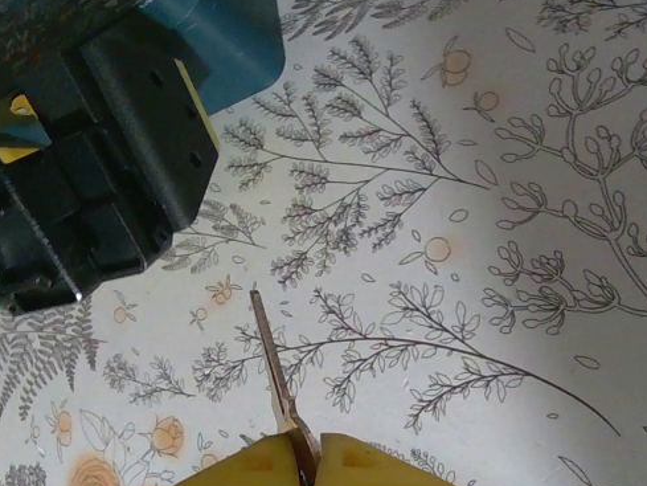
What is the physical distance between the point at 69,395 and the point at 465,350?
0.20 metres

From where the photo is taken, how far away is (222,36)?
195mm

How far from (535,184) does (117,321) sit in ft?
0.65

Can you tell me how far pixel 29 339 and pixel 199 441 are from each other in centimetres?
13.4

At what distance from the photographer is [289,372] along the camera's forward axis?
0.20 m

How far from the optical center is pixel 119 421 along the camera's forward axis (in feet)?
0.79

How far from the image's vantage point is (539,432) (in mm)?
161

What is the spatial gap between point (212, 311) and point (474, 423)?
118 millimetres

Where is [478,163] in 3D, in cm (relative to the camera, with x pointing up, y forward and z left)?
(2.8, 18.5, -5.4)

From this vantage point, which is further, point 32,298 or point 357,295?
point 357,295

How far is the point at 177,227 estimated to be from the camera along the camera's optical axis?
166 millimetres

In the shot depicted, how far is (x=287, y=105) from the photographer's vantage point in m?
0.23

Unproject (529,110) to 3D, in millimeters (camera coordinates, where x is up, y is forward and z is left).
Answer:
(45, 180, -70)

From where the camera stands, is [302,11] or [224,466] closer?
[224,466]

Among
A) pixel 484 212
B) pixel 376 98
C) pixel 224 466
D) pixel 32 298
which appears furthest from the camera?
pixel 376 98

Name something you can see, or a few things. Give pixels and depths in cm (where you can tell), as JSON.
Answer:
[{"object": "key", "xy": [270, 352]}, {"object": "flowered cloth", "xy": [506, 216], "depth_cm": 17.7}]

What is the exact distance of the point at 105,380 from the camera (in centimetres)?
25.0

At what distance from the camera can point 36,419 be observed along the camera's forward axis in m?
0.27
